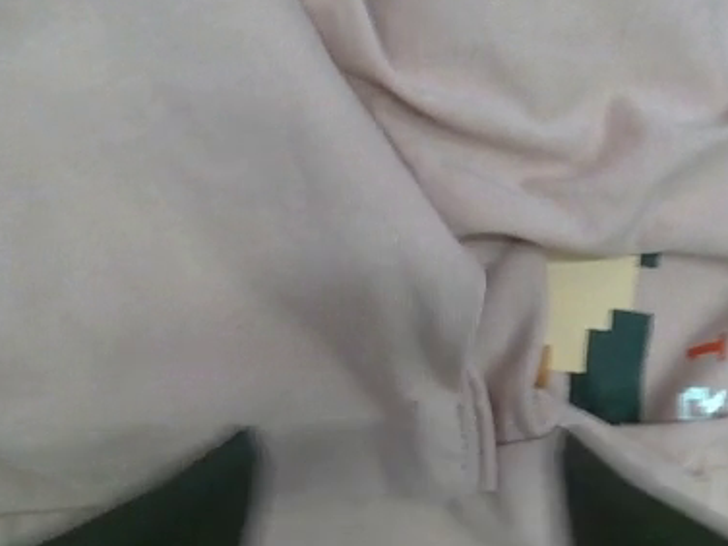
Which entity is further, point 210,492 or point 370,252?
point 370,252

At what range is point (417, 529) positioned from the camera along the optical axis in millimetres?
211

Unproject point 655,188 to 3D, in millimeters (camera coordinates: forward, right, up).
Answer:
(204, 80, 23)

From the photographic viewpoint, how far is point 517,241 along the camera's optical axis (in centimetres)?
21.1

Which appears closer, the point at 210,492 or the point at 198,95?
the point at 210,492

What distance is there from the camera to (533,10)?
19.9 centimetres

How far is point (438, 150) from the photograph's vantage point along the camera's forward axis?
20.6 cm

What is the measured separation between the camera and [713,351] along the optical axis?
8.63 inches

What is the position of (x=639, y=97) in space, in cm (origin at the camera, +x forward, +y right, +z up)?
(21.0, 7.7, 4.9)

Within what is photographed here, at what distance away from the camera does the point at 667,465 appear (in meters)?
0.206

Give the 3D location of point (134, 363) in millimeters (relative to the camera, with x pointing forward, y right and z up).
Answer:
(198, -58, -23)

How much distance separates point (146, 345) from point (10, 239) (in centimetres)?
4.0

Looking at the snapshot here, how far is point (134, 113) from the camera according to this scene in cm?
19.4

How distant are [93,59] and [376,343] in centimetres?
9.9

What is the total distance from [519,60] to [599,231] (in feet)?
0.162

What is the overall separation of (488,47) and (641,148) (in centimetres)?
4.9

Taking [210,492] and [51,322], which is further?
[51,322]

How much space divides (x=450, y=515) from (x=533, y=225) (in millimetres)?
85

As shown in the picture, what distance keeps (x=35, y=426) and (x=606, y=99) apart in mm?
173

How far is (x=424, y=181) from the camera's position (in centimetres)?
20.8

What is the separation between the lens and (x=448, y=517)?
0.693ft
